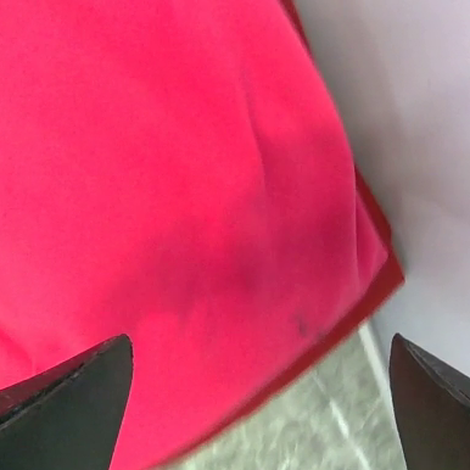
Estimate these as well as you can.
how far do the fingers have to go forward to get to the cloth @ 101,169
Reply in plain English.
9.1cm more.
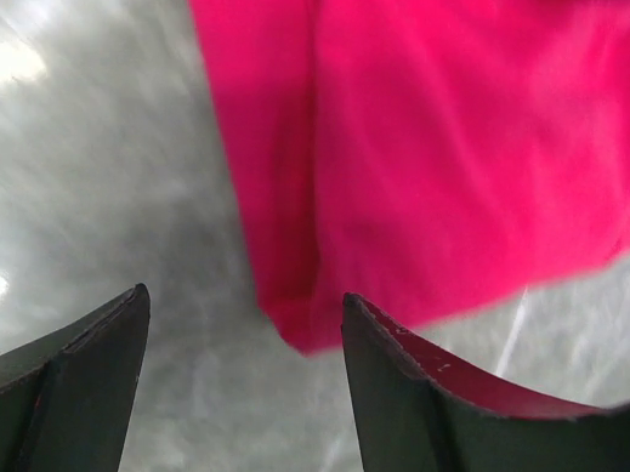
how far do the fingers have to go forward to get to the magenta cloth @ 436,113
Reply in plain English.
6.0cm more.
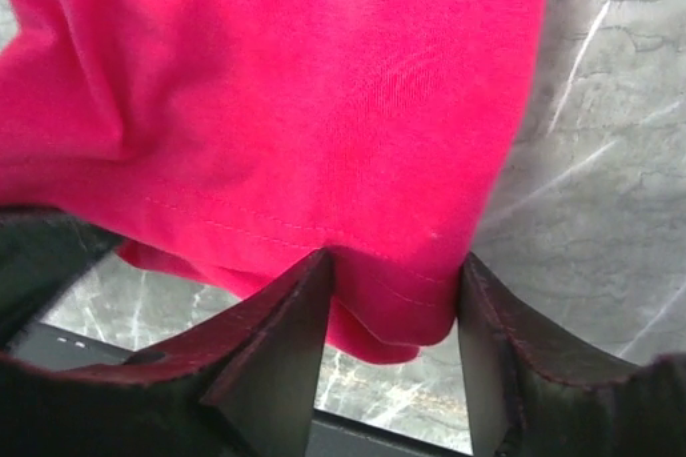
how far do the fingers have to go forward to get to the cloth @ 253,75
Reply in plain English.
3.4cm more.
